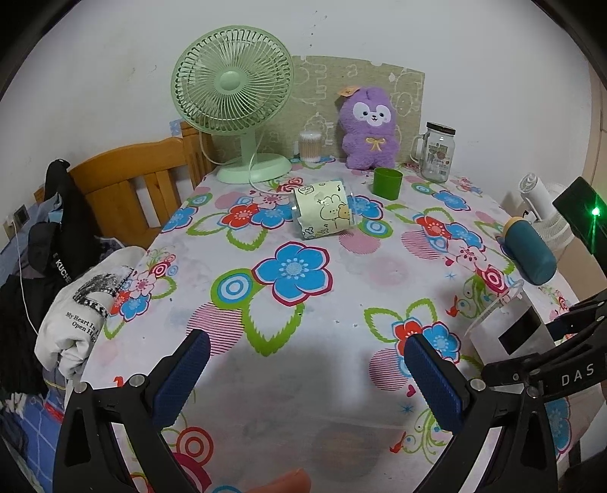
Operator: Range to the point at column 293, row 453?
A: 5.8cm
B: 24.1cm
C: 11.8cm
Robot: C
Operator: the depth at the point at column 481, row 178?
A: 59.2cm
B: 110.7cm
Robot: A
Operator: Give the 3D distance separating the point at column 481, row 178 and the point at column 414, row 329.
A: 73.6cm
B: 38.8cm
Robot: A
